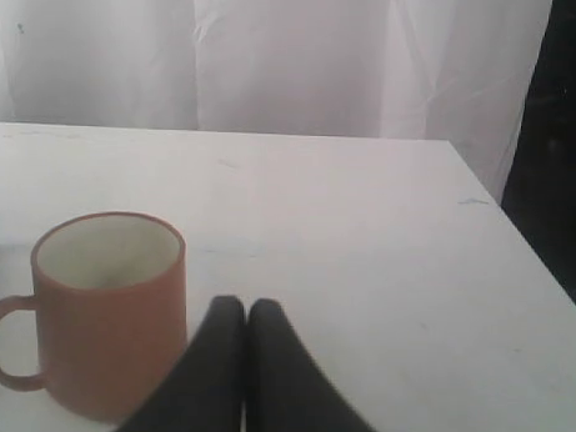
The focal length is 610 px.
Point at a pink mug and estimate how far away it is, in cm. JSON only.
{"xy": [108, 311], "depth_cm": 30.7}
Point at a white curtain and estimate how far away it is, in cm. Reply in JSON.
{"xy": [224, 19], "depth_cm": 76.7}
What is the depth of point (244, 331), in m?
0.10
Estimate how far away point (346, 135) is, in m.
0.84
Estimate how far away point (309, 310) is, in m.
0.44
